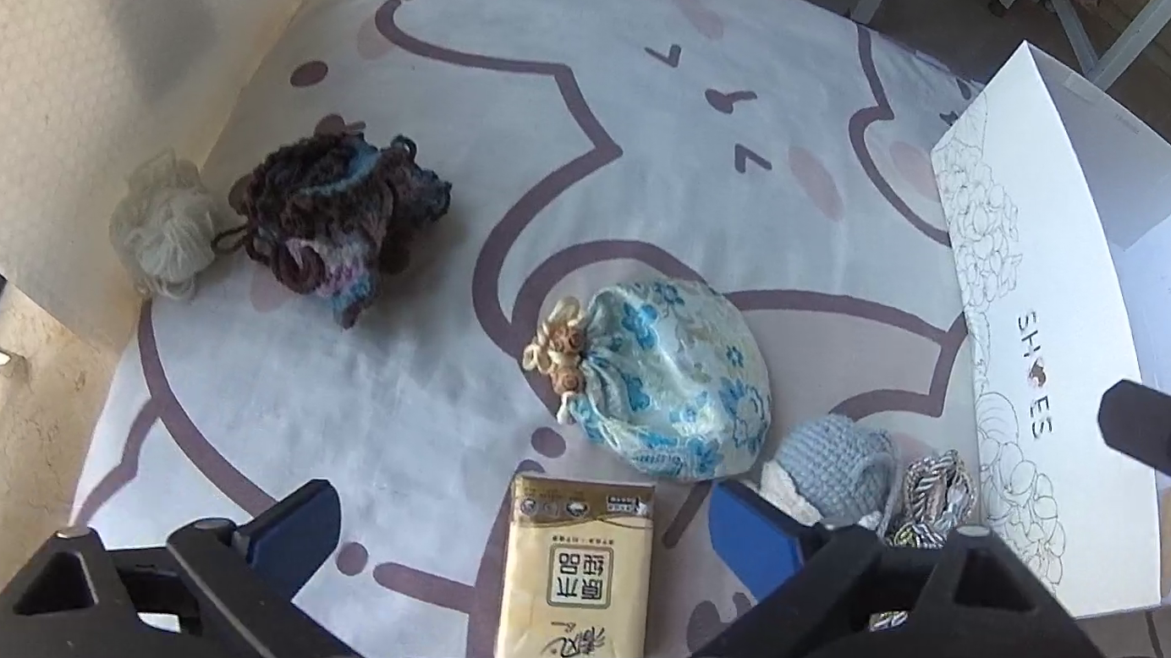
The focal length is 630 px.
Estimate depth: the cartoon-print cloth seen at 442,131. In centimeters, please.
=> 31.8
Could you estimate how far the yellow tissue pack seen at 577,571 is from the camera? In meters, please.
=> 0.210
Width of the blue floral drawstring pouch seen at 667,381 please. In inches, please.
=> 4.0
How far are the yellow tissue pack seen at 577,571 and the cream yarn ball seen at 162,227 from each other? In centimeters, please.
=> 23.6
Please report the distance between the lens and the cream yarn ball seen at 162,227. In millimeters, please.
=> 258
